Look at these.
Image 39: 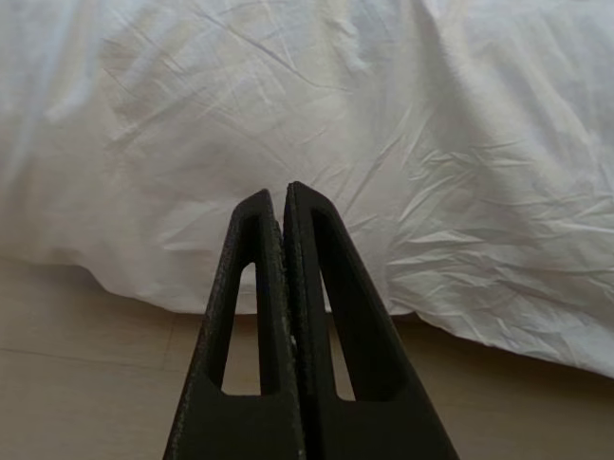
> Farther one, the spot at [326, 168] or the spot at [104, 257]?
spot at [104, 257]
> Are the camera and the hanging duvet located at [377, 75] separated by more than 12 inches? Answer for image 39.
Yes.
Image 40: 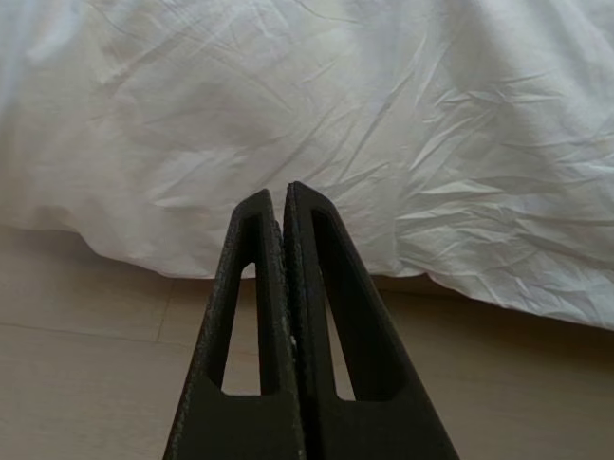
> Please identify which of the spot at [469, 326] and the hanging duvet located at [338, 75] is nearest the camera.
hanging duvet located at [338, 75]
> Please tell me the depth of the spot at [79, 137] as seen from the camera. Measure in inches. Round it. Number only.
24
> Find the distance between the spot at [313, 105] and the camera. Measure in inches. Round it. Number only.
22
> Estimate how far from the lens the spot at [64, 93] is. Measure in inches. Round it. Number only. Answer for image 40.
23
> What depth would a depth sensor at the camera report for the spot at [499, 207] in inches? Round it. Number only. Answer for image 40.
24
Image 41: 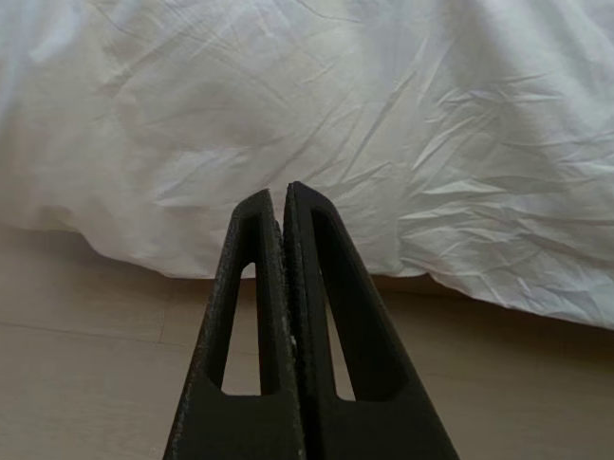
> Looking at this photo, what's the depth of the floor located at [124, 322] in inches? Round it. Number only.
35
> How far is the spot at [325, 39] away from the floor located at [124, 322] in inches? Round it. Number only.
21
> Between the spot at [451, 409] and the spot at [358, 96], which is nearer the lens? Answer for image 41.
spot at [358, 96]
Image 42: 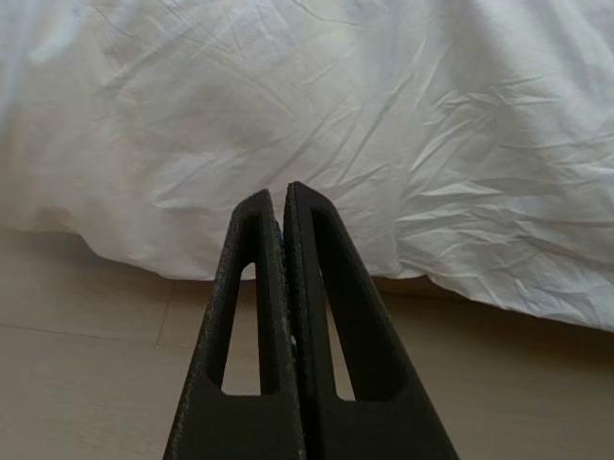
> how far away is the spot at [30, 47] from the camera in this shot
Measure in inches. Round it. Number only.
22
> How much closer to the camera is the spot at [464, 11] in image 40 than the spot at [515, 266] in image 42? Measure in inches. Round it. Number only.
5
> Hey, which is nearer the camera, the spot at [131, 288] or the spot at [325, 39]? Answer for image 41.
spot at [325, 39]
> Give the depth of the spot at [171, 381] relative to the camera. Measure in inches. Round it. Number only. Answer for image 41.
32
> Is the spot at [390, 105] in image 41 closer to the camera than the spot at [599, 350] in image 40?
Yes.
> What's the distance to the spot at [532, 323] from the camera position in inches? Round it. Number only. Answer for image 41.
36
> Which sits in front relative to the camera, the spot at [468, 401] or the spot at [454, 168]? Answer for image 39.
spot at [454, 168]
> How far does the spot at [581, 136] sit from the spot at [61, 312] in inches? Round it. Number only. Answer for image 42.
28
